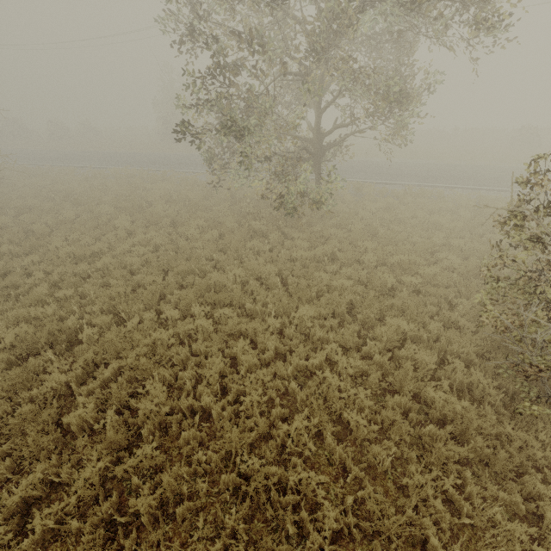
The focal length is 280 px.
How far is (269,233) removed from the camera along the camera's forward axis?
10.9 m

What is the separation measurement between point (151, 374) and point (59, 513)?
2.32m

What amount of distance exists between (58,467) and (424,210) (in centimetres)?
1518

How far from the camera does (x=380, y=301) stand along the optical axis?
7695 mm

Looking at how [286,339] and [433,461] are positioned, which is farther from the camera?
[286,339]

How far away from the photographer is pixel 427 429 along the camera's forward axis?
15.2 ft

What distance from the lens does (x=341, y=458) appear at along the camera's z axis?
449 centimetres

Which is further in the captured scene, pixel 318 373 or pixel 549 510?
pixel 318 373

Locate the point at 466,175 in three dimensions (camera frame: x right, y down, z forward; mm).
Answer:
(12708, -6684, 18359)

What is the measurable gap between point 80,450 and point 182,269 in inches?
214

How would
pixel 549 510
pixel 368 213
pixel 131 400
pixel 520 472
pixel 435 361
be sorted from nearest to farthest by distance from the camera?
1. pixel 549 510
2. pixel 520 472
3. pixel 131 400
4. pixel 435 361
5. pixel 368 213

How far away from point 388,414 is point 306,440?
1502 millimetres

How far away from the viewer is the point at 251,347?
6.55 metres

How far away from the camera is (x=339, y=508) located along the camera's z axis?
3.77m

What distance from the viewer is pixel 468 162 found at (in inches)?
916

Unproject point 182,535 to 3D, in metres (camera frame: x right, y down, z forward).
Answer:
(-1.26, 3.52, 3.73)

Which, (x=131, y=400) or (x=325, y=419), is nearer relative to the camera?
(x=325, y=419)

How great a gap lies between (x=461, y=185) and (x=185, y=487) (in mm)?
19810

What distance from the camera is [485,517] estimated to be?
147 inches

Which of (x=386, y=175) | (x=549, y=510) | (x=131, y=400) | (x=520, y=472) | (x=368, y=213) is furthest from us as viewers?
(x=386, y=175)

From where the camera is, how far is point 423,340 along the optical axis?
6.46m
